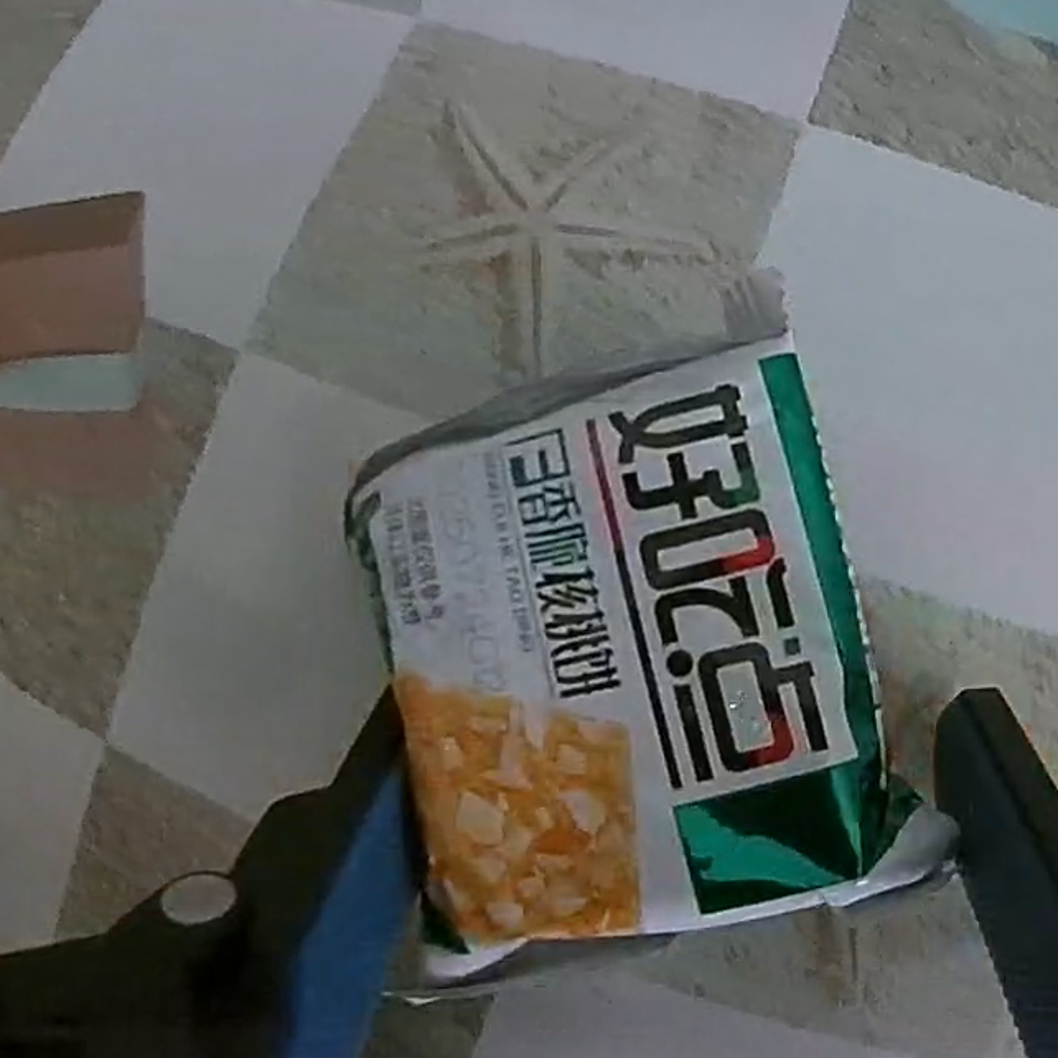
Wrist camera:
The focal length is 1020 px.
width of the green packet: 4.8 centimeters.
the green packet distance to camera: 9.9 centimeters.
